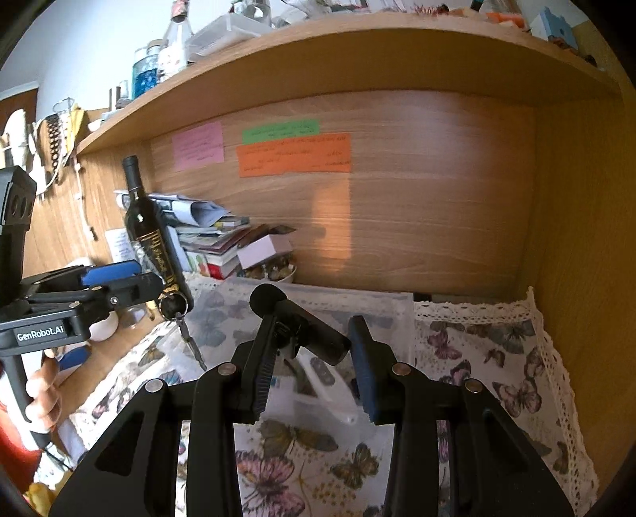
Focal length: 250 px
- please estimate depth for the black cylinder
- In camera coordinates, the black cylinder has a depth of 117mm.
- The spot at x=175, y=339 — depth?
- By my estimate, the spot at x=175, y=339 is 325mm from the camera.
